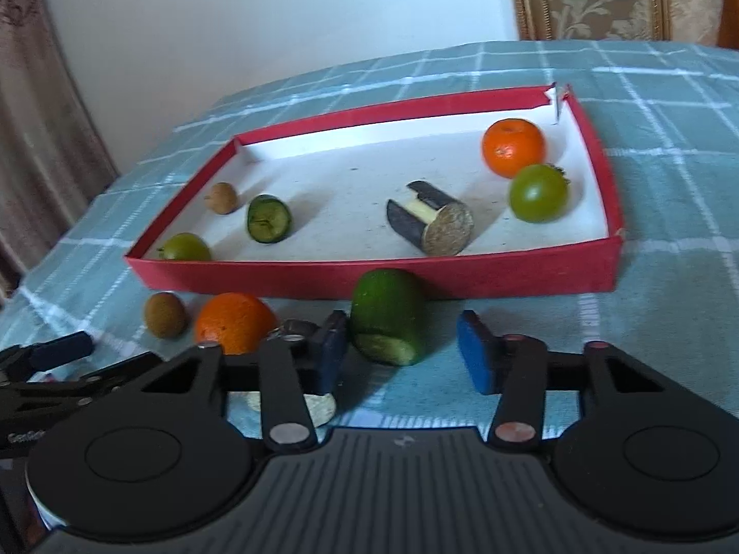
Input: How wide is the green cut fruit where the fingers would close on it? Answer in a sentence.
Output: It measures about 3.2 cm.
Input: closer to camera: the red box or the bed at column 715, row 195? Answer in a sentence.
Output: The red box is closer to the camera.
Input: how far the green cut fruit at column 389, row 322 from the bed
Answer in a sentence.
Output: I'd say 22.2 cm.
